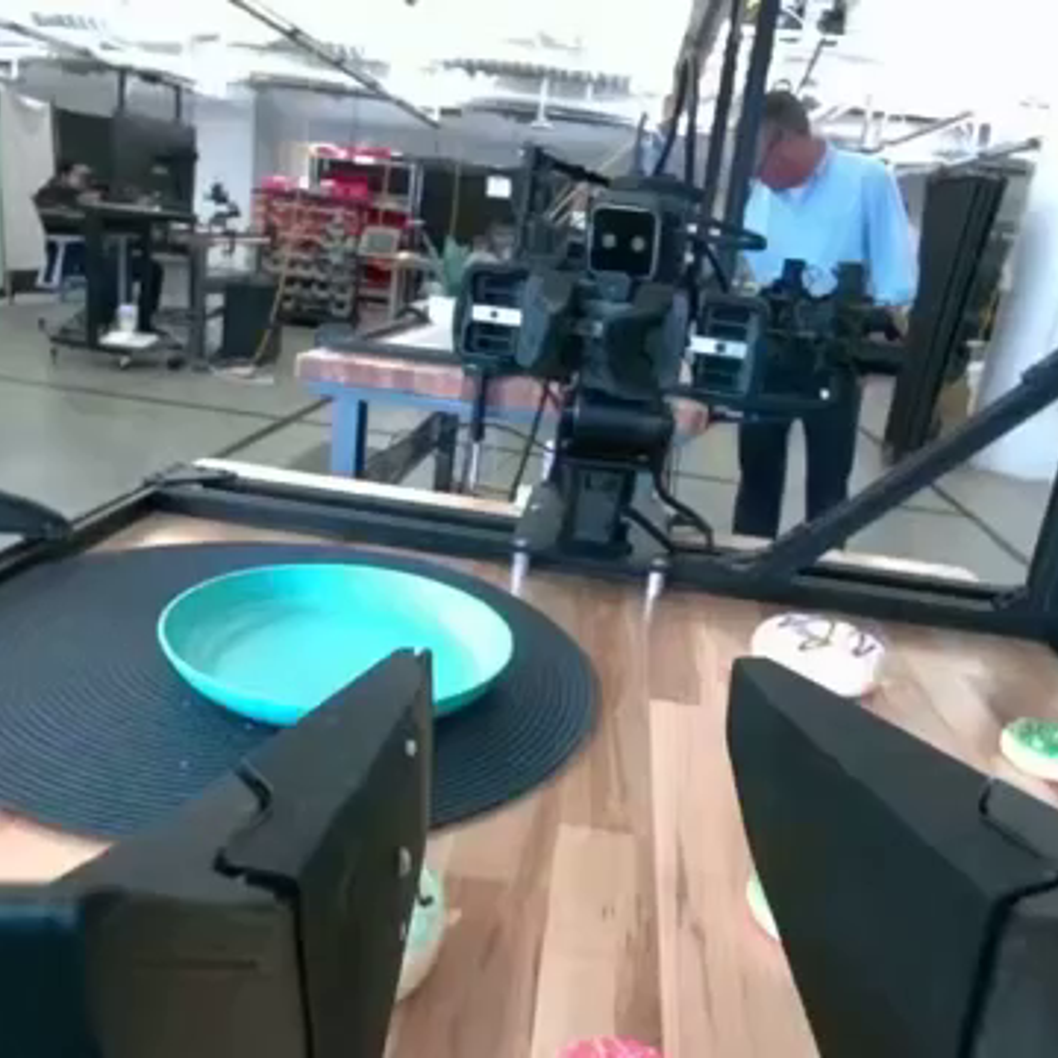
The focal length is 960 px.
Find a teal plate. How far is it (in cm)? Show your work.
Location: (339, 639)
Edge pixels: (163, 651), (512, 630)
Span in pixels = √((512 − 163)² + (651 − 630)²) = 350 px
Real span ≈ 19.9 cm
Distance = focal length × real span ÷ span in pixels = 960 × 19.9 ÷ 350 = 54.6 cm
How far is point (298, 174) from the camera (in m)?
4.922
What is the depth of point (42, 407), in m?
4.547
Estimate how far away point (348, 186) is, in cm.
480.7
